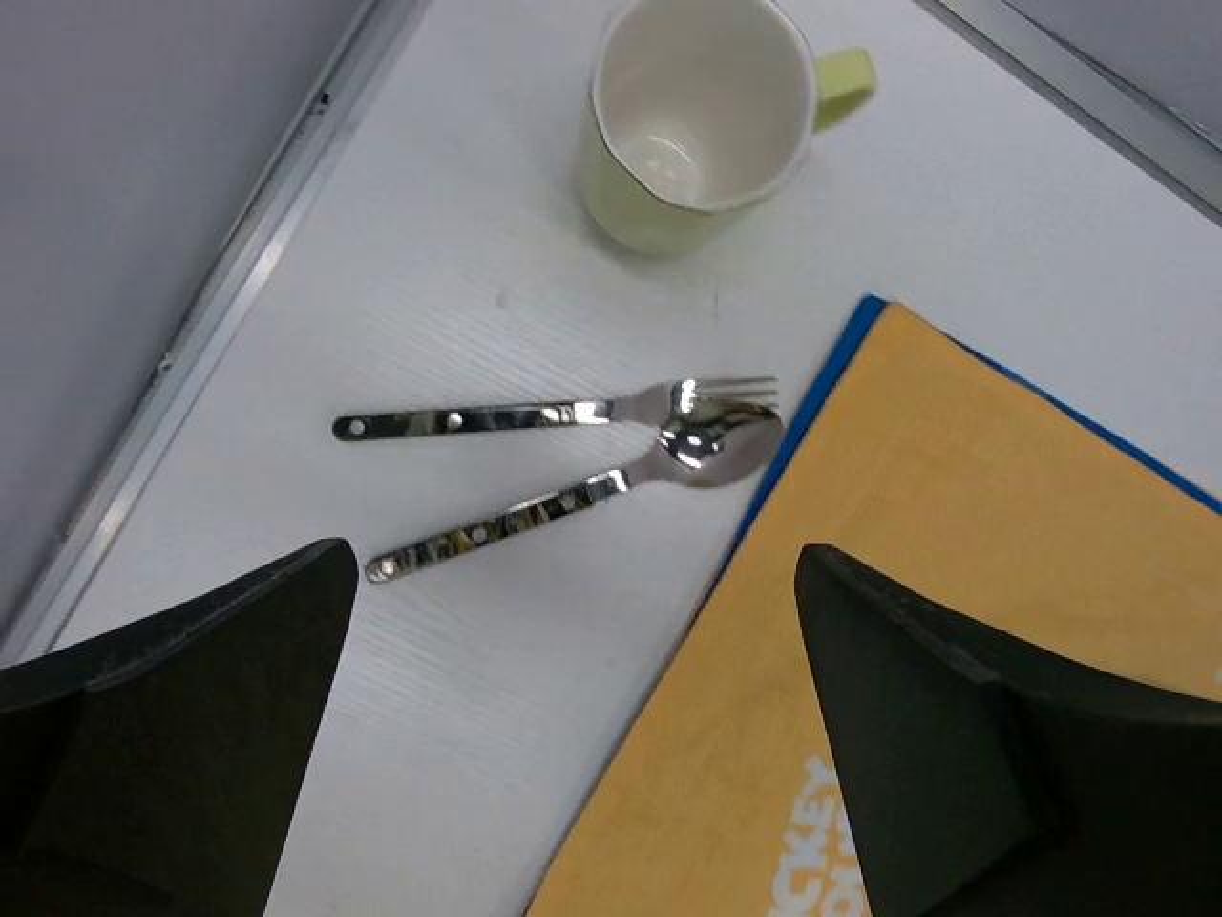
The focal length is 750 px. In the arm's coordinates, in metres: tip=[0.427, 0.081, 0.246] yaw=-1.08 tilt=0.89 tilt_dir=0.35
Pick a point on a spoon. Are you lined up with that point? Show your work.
Spoon: at (554, 507)
Going straight down, the gripper lands at: (517, 501)
Offset right in the picture ≈ 0.018 m
Offset up in the picture ≈ -0.003 m
Picture right, in the arm's axes = (cos(yaw), sin(yaw)) = (cos(-1.08), sin(-1.08)) = (0.471, -0.882)
Picture up, in the arm's axes = (-sin(yaw), cos(yaw)) = (0.882, 0.471)
Move = offset right × picture right + offset up × picture up = 0.018 × (0.471, -0.882) + (-0.003) × (0.882, 0.471) = (0.006, -0.017) m
New position = tip + move = (0.427, 0.081) + (0.006, -0.017) = (0.433, 0.064) m
Length of the move = √(0.006² + (-0.017)²) = 0.018 m
Lined up (within 0.02 m)? 0.018 < 0.02, so yes
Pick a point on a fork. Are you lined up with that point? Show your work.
Fork: at (554, 411)
Going straight down, the gripper lands at: (517, 501)
Offset right in the picture ≈ 0.018 m
Offset up in the picture ≈ 0.044 m
Picture right, in the arm's axes = (cos(yaw), sin(yaw)) = (cos(-1.08), sin(-1.08)) = (0.471, -0.882)
Picture up, in the arm's axes = (-sin(yaw), cos(yaw)) = (0.882, 0.471)
Move = offset right × picture right + offset up × picture up = 0.018 × (0.471, -0.882) + 0.044 × (0.882, 0.471) = (0.047, 0.005) m
New position = tip + move = (0.427, 0.081) + (0.047, 0.005) = (0.474, 0.086) m
Length of the move = √(0.047² + 0.005²) = 0.047 m
Lined up (within 0.02 m)? 0.047 ≥ 0.02, so no
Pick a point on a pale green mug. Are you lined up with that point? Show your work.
Pale green mug: at (678, 125)
Going straight down, the gripper lands at: (517, 501)
Offset right in the picture ≈ 0.065 m
Offset up in the picture ≈ 0.164 m
Picture right, in the arm's axes = (cos(yaw), sin(yaw)) = (cos(-1.08), sin(-1.08)) = (0.471, -0.882)
Picture up, in the arm's axes = (-sin(yaw), cos(yaw)) = (0.882, 0.471)
Move = offset right × picture right + offset up × picture up = 0.065 × (0.471, -0.882) + 0.164 × (0.882, 0.471) = (0.175, 0.020) m
New position = tip + move = (0.427, 0.081) + (0.175, 0.020) = (0.602, 0.101) m
Length of the move = √(0.175² + 0.020²) = 0.176 m
Lined up (within 0.02 m)? 0.176 ≥ 0.02, so no
